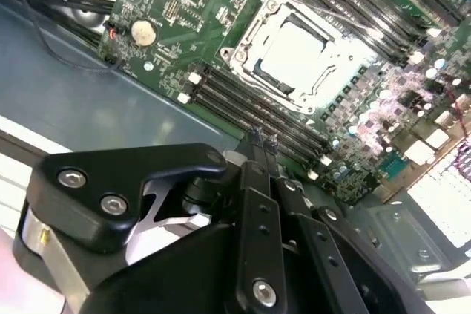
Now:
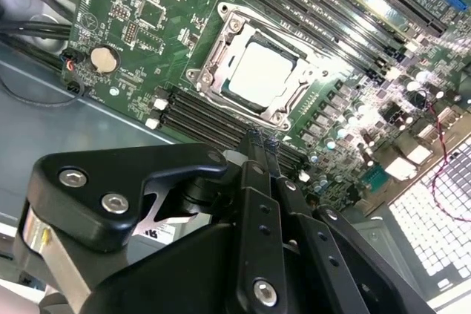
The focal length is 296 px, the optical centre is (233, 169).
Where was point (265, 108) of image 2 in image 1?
[293, 89]
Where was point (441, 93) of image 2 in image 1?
[458, 80]
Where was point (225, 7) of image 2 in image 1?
out of view
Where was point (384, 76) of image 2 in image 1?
[407, 60]
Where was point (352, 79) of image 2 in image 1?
[375, 65]
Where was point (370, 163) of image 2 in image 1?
[389, 149]
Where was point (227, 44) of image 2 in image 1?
[263, 23]
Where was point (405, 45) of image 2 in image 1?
[427, 31]
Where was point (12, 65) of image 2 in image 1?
[53, 34]
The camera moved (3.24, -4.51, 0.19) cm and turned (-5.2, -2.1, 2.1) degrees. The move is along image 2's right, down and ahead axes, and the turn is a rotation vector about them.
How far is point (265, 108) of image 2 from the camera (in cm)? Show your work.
Same point in image 1: (293, 89)
Lens distortion: small
Without the rotation = (293, 89) rotated by (5.2, 2.1, -2.1) degrees = (303, 56)
Disparity in y = 56 - 108 = -52 px
Pixels from centre = 56 - 169 = -113 px
Depth = (focal length · move down - pixels from centre · move ahead) / disparity = (296 · (-4.51) - (-113) · 0.19) / (-52) = (-1334.96 - (-21.47)) / (-52) = -1313.49 / (-52) = 25.3 cm
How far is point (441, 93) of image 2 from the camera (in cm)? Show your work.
Same point in image 1: (458, 80)
Lens distortion: small
Without the rotation = (458, 80) rotated by (5.2, 2.1, -2.1) degrees = (480, 38)
Disparity in y = 38 - 93 = -55 px
Pixels from centre = 38 - 169 = -131 px
Depth = (focal length · move down - pixels from centre · move ahead) / disparity = (296 · (-4.51) - (-131) · 0.19) / (-55) = (-1334.96 - (-24.89)) / (-55) = -1310.07 / (-55) = 23.8 cm
